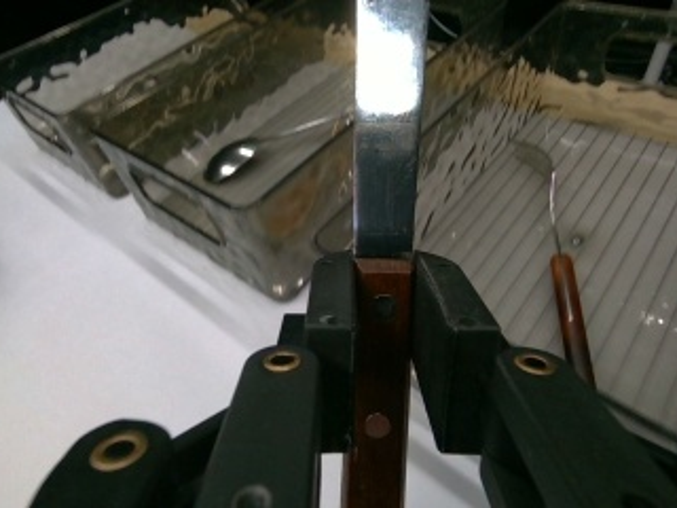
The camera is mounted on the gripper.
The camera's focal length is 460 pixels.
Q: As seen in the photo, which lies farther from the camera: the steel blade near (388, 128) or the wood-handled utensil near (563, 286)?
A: wood-handled utensil
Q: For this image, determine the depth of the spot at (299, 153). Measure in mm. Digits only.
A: 359
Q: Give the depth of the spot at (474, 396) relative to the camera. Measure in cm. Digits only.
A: 7
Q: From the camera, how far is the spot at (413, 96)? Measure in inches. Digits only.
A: 3
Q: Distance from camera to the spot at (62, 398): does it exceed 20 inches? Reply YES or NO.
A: NO
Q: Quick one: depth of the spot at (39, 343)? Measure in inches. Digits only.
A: 11
